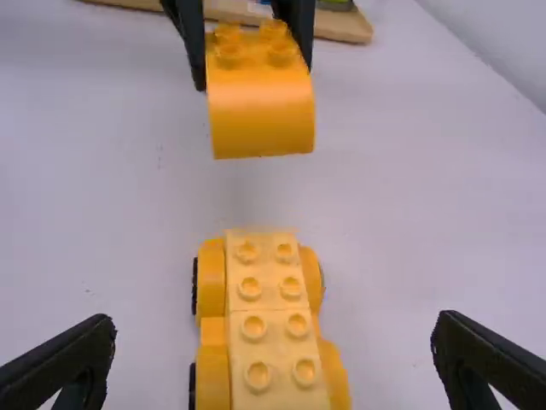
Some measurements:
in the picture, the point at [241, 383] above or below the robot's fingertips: below
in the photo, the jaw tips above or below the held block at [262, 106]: below
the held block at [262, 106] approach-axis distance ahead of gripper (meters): 0.028
